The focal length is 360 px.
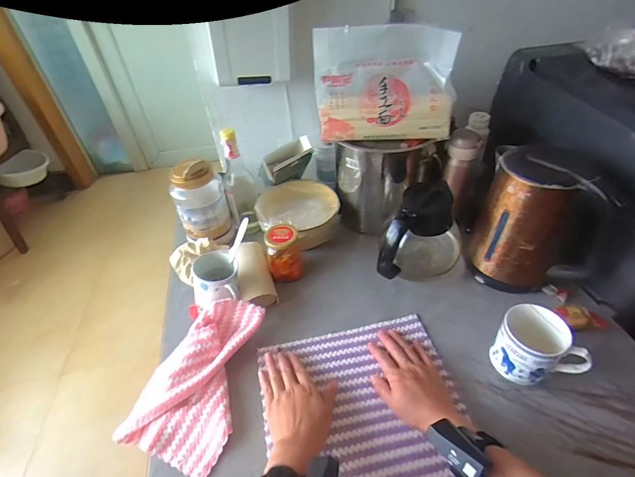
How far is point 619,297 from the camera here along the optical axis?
0.592 meters

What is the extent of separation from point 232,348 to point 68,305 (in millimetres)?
1275

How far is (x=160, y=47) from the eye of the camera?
1764 mm

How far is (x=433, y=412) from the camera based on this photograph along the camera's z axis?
0.479 m

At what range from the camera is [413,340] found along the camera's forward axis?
1.976 ft

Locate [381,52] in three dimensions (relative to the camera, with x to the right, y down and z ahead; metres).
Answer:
(0.106, -0.307, 0.587)

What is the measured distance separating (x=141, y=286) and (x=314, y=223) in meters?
1.123

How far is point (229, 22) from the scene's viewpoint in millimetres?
673

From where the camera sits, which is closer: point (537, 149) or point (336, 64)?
point (336, 64)

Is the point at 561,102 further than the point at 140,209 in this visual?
No

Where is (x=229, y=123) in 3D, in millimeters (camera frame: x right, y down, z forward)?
(-217, -283, 873)

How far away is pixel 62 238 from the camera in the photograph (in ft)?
5.780

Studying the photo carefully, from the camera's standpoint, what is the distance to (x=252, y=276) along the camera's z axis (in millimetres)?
680

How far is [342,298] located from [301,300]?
78 millimetres

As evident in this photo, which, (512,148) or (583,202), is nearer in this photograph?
(583,202)

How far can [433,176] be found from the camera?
28.72 inches

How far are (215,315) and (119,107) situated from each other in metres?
1.750

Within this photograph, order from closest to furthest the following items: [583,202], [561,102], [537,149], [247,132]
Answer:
[583,202], [561,102], [537,149], [247,132]

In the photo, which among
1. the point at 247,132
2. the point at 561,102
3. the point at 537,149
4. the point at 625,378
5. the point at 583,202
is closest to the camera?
the point at 583,202

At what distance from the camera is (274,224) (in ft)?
2.299

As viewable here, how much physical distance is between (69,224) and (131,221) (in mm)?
314

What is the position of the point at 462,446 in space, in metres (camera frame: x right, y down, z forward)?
(0.163, 0.234, 0.401)

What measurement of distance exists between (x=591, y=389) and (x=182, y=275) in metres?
0.727
